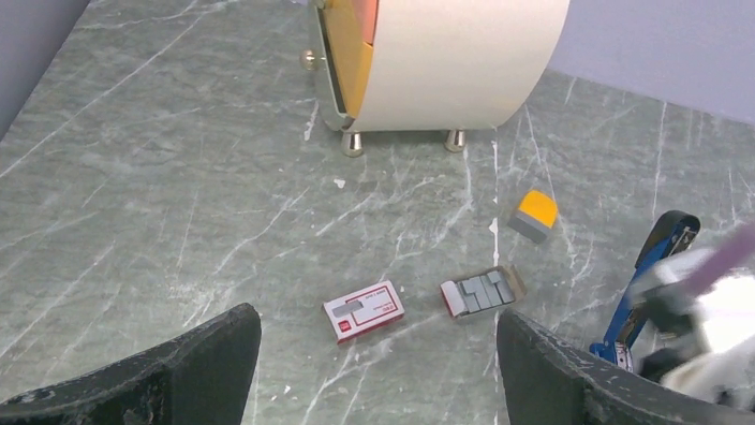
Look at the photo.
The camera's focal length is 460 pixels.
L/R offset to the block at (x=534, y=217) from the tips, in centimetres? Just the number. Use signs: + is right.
15.8
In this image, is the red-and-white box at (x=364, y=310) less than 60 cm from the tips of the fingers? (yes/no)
yes
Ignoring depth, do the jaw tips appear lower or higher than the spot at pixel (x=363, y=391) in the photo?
higher
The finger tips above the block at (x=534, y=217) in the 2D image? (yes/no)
no
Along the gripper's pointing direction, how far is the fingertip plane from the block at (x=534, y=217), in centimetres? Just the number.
28.2
